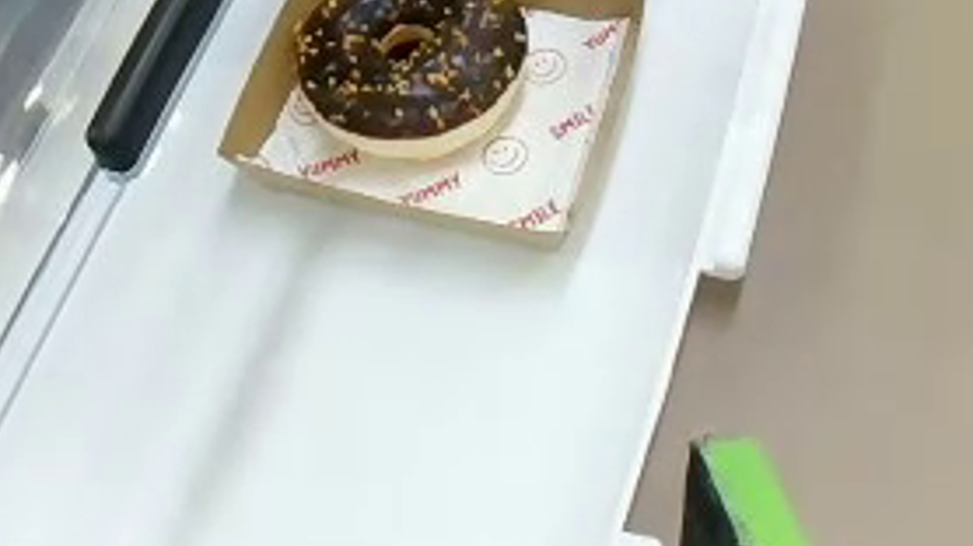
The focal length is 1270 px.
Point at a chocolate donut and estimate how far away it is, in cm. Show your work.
Location: (414, 54)
Edges: (299, 57), (523, 57)
Apparent size = 523 - 299 = 224 px
True size ≈ 8.9 cm
Depth = focal length · true size / apparent size = 1270 · 8.9 / 224 = 50.5 cm
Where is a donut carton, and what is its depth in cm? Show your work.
Location: (523, 180)
Edges: (271, 35), (620, 112)
Apparent size = √((620 - 271)² + (112 - 35)²) = 357 px
True size ≈ 14.6 cm
Depth = focal length · true size / apparent size = 1270 · 14.6 / 357 = 51.9 cm
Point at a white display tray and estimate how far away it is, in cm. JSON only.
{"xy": [302, 449], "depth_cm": 44.1}
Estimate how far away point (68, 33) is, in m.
0.35
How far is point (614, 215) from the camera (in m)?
0.46
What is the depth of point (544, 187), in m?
0.48
